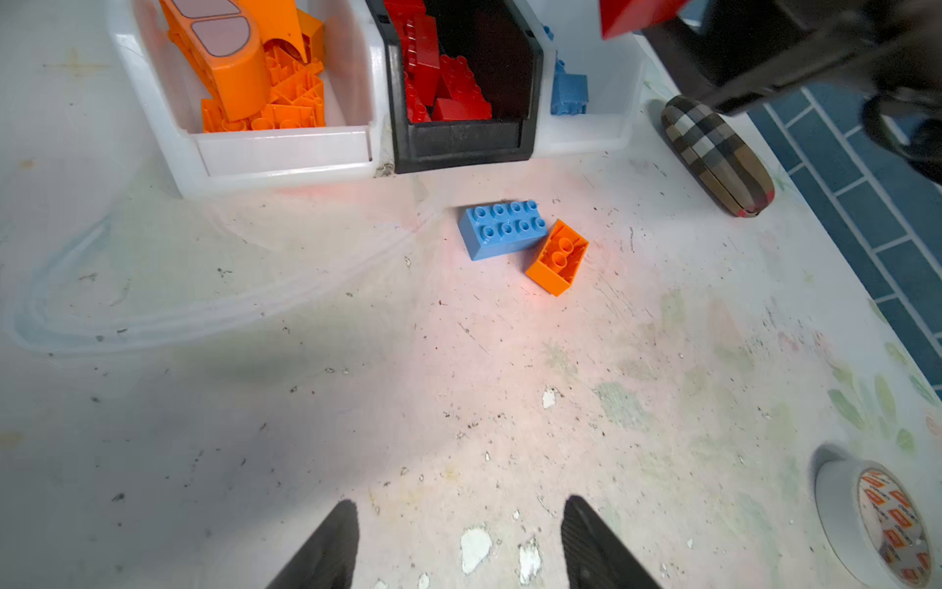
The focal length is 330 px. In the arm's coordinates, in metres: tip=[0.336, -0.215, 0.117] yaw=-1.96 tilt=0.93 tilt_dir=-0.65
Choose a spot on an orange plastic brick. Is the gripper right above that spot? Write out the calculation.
Orange plastic brick: pixel (554, 266)
Spot straight below the gripper: (399, 488)
Offset right in the image ≈ 0.104 m
Offset up in the image ≈ 0.141 m
Image right, in the arm's axes = (cos(yaw), sin(yaw)) = (cos(-1.96), sin(-1.96)) = (-0.379, -0.925)
Image up, in the arm's axes = (-sin(yaw), cos(yaw)) = (0.925, -0.379)
Move = offset right · image right + offset up · image up = 0.104 · (-0.379, -0.925) + 0.141 · (0.925, -0.379) = (0.091, -0.150) m
Goal = tip + move = (0.336, -0.215) + (0.091, -0.150) = (0.427, -0.365) m
Length of the move = √(0.091² + (-0.150)²) = 0.175 m
Lined up (within 0.02 m)? 0.175 ≥ 0.02, so no
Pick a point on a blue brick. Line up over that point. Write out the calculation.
Blue brick: pixel (498, 227)
Spot straight below the gripper: (399, 488)
Offset right in the image ≈ 0.057 m
Offset up in the image ≈ 0.163 m
Image right, in the arm's axes = (cos(yaw), sin(yaw)) = (cos(-1.96), sin(-1.96)) = (-0.379, -0.925)
Image up, in the arm's axes = (-sin(yaw), cos(yaw)) = (0.925, -0.379)
Move = offset right · image right + offset up · image up = 0.057 · (-0.379, -0.925) + 0.163 · (0.925, -0.379) = (0.129, -0.115) m
Goal = tip + move = (0.336, -0.215) + (0.129, -0.115) = (0.465, -0.330) m
Length of the move = √(0.129² + (-0.115)²) = 0.173 m
Lined up already (within 0.02 m)? 0.173 ≥ 0.02, so no
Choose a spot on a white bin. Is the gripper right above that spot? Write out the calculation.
White bin: pixel (243, 160)
Spot straight below the gripper: (399, 488)
Offset right in the image ≈ -0.104 m
Offset up in the image ≈ 0.154 m
Image right, in the arm's axes = (cos(yaw), sin(yaw)) = (cos(-1.96), sin(-1.96)) = (-0.379, -0.925)
Image up, in the arm's axes = (-sin(yaw), cos(yaw)) = (0.925, -0.379)
Move = offset right · image right + offset up · image up = -0.104 · (-0.379, -0.925) + 0.154 · (0.925, -0.379) = (0.182, 0.038) m
Goal = tip + move = (0.336, -0.215) + (0.182, 0.038) = (0.518, -0.177) m
Length of the move = √(0.182² + 0.038²) = 0.186 m
Lined up (within 0.02 m)? 0.186 ≥ 0.02, so no
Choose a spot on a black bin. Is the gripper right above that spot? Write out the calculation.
Black bin: pixel (485, 31)
Spot straight below the gripper: (399, 488)
Offset right in the image ≈ 0.037 m
Offset up in the image ≈ 0.317 m
Image right, in the arm's axes = (cos(yaw), sin(yaw)) = (cos(-1.96), sin(-1.96)) = (-0.379, -0.925)
Image up, in the arm's axes = (-sin(yaw), cos(yaw)) = (0.925, -0.379)
Move = offset right · image right + offset up · image up = 0.037 · (-0.379, -0.925) + 0.317 · (0.925, -0.379) = (0.279, -0.154) m
Goal = tip + move = (0.336, -0.215) + (0.279, -0.154) = (0.615, -0.369) m
Length of the move = √(0.279² + (-0.154)²) = 0.319 m
Lined up (within 0.02 m)? 0.319 ≥ 0.02, so no
